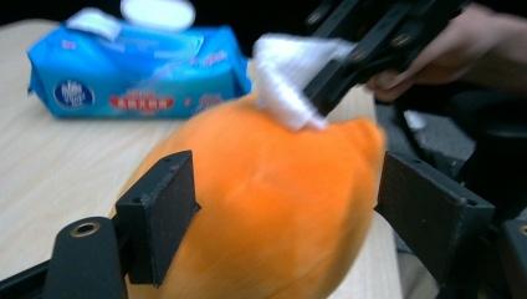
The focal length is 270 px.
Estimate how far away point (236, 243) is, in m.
0.101
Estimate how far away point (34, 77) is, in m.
0.246
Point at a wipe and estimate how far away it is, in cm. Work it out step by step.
Location: (291, 57)
Edge pixels: (296, 130), (304, 38)
Apparent size = √((304 − 296)² + (130 − 38)²) = 92 px
Real size ≈ 4.7 cm
Distance from the camera = focal length × real size ÷ apparent size = 270 × 4.7 ÷ 92 = 13.8 cm
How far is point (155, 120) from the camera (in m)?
0.288
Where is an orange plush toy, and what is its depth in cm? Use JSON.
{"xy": [286, 182], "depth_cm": 11.3}
